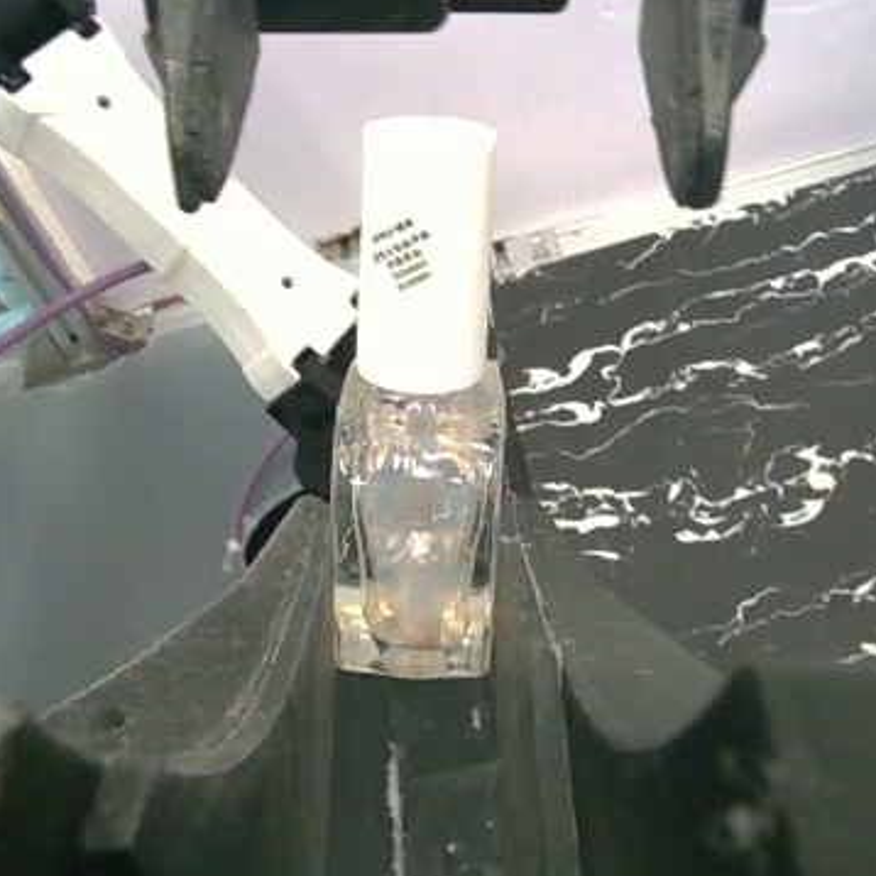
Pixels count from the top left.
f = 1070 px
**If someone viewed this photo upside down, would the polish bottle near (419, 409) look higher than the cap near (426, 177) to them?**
Yes.

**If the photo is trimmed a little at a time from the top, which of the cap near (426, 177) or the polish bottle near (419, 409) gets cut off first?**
The cap.

